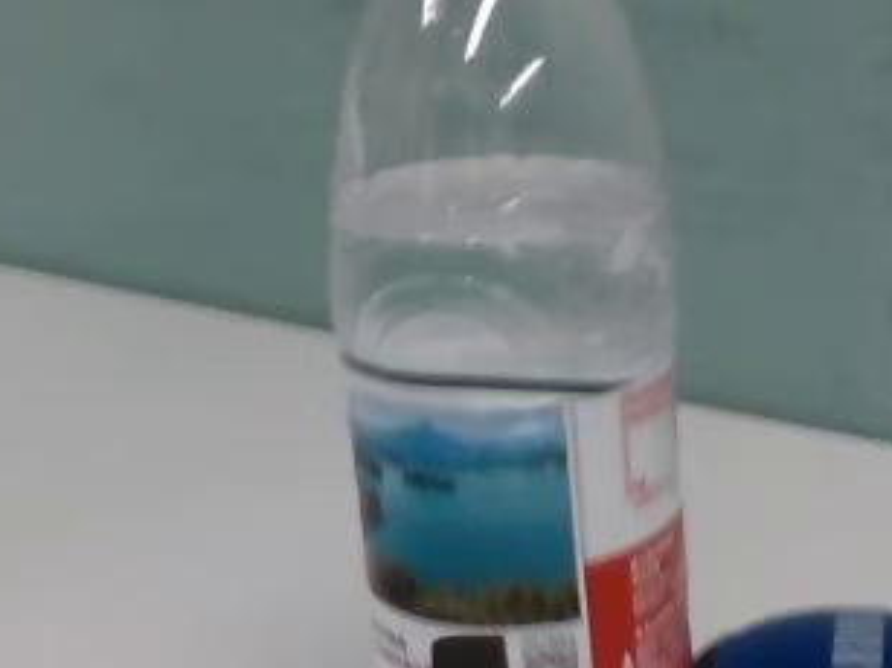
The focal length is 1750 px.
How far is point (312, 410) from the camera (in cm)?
68.1
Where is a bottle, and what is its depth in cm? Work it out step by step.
Location: (504, 248)
Endpoints: (336, 325), (672, 308)
Apparent size = √((672 − 336)² + (325 − 308)²) = 336 px
Real size ≈ 6.0 cm
Distance from the camera = focal length × real size ÷ apparent size = 1750 × 6.0 ÷ 336 = 31.2 cm
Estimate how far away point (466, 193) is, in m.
0.29
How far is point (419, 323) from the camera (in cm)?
30.0
